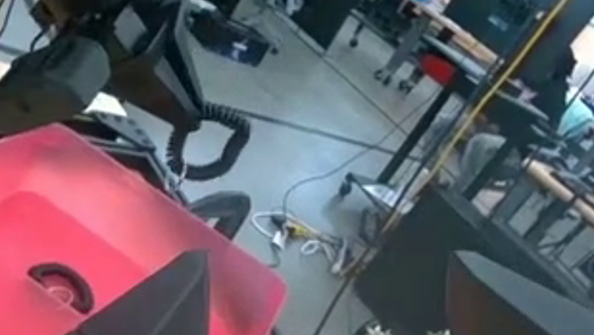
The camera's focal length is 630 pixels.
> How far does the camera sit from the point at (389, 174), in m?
3.615 m
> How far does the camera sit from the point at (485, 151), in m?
3.024 m
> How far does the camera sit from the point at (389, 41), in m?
4.997 m
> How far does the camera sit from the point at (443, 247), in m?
2.443 m
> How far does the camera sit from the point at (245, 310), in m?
0.551 m
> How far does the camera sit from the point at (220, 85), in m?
3.801 m
